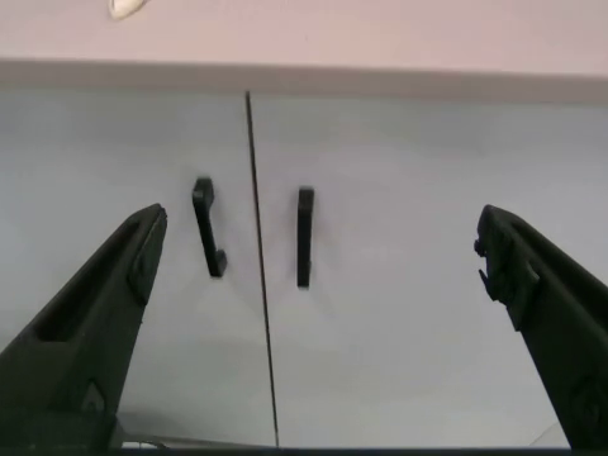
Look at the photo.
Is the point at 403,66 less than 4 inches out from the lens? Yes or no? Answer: No
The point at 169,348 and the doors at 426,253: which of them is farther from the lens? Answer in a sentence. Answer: My answer is the point at 169,348.
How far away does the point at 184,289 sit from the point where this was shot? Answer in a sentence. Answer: It's about 16.3 inches away.
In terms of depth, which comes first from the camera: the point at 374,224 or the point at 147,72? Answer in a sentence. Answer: The point at 147,72 sits closer.
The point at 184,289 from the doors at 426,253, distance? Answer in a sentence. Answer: That's roughly 9.3 inches.
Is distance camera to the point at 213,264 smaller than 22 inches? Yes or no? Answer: Yes
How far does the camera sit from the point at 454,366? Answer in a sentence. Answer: It's roughly 18.8 inches from the lens.
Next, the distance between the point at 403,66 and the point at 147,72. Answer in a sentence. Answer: I get 5.7 inches.
